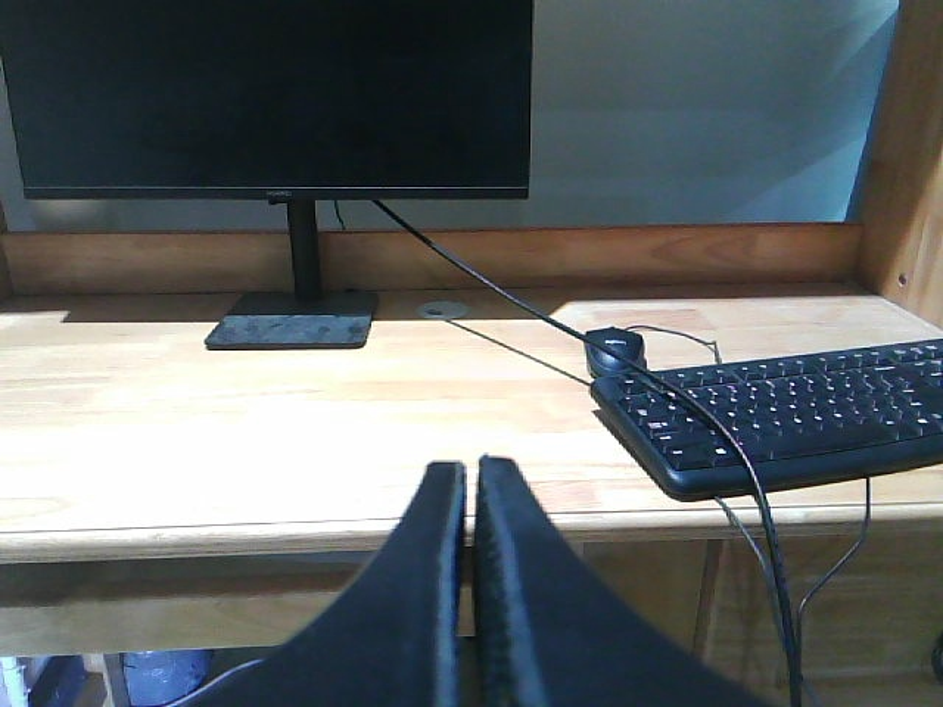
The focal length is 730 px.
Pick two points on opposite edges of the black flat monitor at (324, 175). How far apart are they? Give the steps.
True span ≈ 57.9 cm
Edges: (21, 175), (529, 175)
Span in pixels = 529 − 21 = 508 px
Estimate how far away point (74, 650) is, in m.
0.549
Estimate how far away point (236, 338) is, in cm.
80.8
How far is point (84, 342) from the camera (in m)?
0.869
